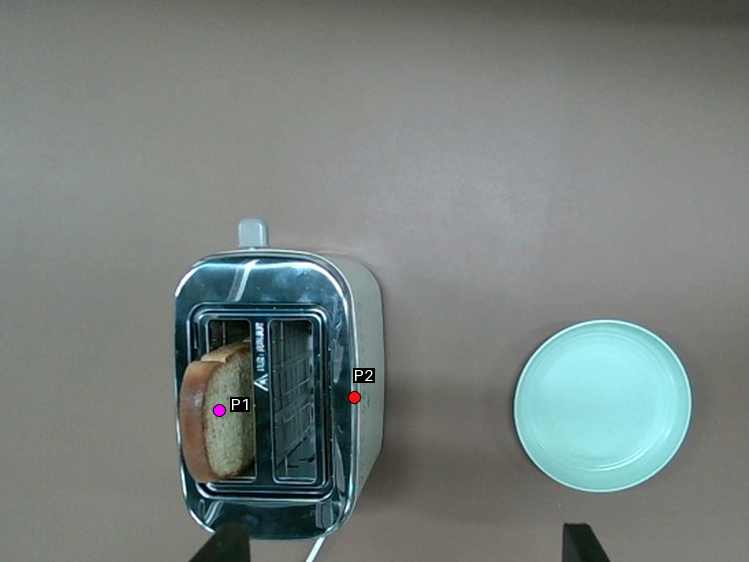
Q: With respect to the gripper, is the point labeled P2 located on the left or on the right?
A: Relative to my fingers, the point labeled P2 is on my left.
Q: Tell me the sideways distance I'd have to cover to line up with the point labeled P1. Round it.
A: In the left-right direction, the point labeled P1 is displaced from the claw by 0.17m left.
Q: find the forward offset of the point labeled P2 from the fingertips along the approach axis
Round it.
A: The forward distance from the fingertips along the tool axis to the point labeled P2 is 0.28m.
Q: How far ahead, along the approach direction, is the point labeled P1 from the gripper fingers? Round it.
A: In the pointing direction, the distance still to close between the jaws and the point labeled P1 is 0.25m.
